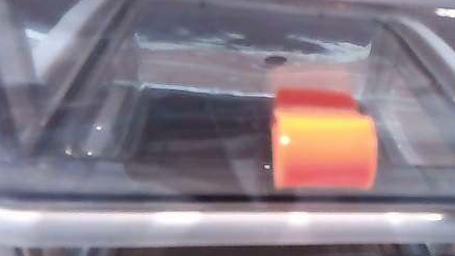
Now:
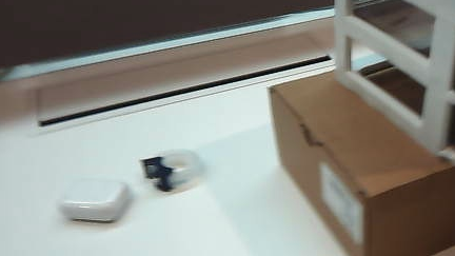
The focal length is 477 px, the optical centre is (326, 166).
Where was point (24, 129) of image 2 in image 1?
out of view
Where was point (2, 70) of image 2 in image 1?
out of view
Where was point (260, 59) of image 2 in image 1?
hidden
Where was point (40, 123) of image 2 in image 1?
out of view
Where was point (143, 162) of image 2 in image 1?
out of view
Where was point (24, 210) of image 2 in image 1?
out of view
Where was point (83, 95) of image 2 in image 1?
out of view
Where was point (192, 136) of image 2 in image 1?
out of view
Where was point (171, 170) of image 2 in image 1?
out of view
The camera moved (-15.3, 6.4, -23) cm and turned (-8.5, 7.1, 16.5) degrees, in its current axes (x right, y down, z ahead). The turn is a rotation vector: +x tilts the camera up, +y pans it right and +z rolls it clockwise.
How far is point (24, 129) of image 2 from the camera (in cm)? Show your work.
Same point in image 1: out of view, so can't triangulate
Depth by eye ≈ 55.1 cm
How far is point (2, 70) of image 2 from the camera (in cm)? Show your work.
Same point in image 1: out of view, so can't triangulate
Depth by eye ≈ 63.5 cm
